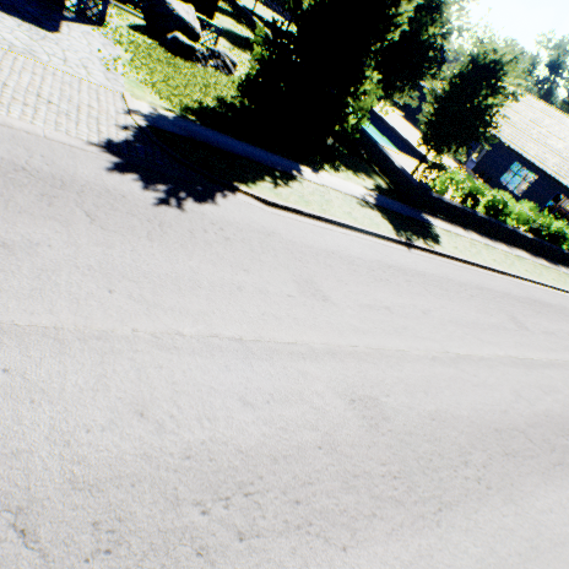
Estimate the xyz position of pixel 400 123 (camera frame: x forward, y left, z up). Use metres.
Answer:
(37.17, -11.11, 15.24)

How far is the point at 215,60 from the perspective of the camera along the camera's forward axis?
56.0ft

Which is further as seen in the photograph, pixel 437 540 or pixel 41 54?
pixel 41 54

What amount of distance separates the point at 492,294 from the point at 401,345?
684cm

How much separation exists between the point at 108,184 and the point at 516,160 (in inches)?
1400

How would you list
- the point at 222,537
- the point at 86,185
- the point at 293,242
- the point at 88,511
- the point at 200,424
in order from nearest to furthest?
the point at 88,511
the point at 222,537
the point at 200,424
the point at 86,185
the point at 293,242

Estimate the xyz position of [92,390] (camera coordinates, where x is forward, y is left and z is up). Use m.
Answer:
(4.16, 1.97, -1.11)

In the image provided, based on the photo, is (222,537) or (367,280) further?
(367,280)

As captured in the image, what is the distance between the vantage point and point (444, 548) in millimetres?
4592

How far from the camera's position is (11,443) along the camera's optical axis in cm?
349

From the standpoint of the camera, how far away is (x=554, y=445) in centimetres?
748

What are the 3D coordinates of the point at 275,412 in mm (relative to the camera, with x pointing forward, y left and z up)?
(4995, 103, -1651)

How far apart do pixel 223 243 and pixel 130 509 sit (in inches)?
187

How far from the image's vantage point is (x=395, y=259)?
10.9m

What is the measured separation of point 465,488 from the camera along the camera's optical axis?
5.50 m

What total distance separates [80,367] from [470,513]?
17.6ft

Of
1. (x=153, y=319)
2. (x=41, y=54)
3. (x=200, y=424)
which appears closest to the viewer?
(x=200, y=424)

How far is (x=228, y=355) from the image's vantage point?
5365 mm

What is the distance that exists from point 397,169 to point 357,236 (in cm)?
756

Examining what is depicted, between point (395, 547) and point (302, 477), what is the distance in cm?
132

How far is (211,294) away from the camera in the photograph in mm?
6133

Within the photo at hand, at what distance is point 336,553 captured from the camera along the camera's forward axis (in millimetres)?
3984

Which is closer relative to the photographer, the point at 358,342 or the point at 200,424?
the point at 200,424
